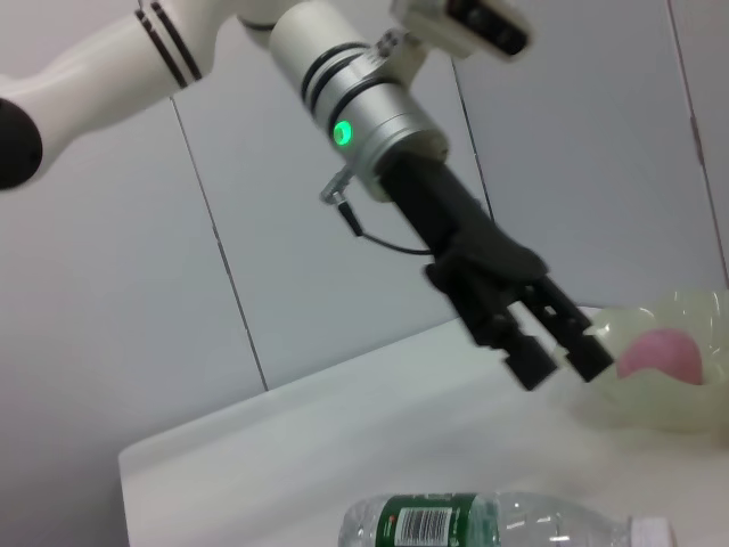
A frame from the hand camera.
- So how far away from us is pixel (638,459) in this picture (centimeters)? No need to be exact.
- Around 49 centimetres
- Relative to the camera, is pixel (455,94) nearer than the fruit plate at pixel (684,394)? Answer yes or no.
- No
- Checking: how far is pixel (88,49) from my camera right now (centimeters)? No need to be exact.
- Around 48 centimetres
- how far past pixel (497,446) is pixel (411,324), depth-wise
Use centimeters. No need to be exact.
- Around 45 centimetres
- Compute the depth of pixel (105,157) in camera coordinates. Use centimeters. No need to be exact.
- Around 88 centimetres
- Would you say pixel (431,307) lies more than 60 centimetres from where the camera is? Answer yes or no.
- Yes
